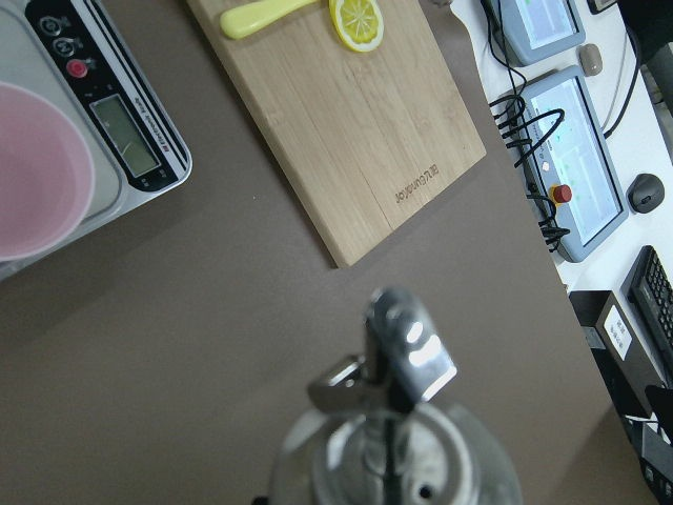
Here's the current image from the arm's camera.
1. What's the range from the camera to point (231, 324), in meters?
0.384
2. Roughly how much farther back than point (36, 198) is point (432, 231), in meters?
0.249
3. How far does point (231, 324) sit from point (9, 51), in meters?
0.229
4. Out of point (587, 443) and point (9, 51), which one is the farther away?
point (587, 443)
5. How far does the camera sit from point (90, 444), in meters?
0.322
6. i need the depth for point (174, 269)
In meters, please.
0.363
